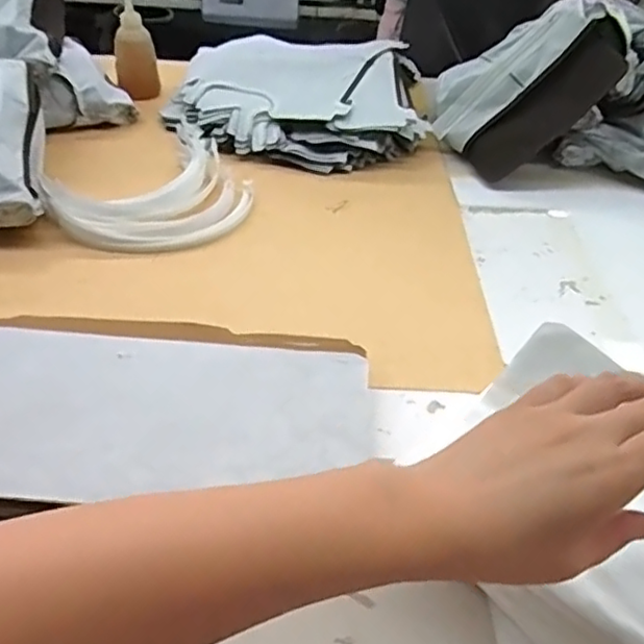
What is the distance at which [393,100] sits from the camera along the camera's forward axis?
35.87 inches

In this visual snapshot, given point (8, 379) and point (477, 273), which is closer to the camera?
point (8, 379)

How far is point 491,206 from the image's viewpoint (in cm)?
84.2

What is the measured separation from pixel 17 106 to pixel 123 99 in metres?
0.20

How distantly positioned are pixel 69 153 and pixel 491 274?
58.9 centimetres

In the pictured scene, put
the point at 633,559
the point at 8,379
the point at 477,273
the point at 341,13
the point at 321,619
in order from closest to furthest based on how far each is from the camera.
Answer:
1. the point at 633,559
2. the point at 321,619
3. the point at 8,379
4. the point at 477,273
5. the point at 341,13

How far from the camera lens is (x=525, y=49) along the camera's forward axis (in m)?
0.89

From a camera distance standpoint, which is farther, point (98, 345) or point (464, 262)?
point (464, 262)

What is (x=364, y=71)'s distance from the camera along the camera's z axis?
3.163ft

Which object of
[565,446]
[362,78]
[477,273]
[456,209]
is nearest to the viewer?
[565,446]

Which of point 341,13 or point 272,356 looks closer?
point 272,356

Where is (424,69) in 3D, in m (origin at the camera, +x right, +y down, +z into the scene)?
(0.179, -0.442, 1.146)

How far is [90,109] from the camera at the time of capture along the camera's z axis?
919 mm

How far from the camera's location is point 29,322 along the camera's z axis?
1.995ft

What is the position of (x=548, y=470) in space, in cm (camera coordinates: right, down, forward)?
(10.0, 6.5, 28.8)

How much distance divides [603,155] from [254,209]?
0.50 meters

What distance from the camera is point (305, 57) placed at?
3.347 ft

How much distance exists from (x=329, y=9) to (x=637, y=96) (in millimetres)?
1350

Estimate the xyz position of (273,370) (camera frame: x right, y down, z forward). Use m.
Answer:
(-0.041, 0.041, 0.559)

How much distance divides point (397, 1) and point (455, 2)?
0.11 meters

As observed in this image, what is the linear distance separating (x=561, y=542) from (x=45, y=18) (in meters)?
1.04

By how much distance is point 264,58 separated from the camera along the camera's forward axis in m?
1.01

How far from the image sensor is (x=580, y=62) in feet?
2.79
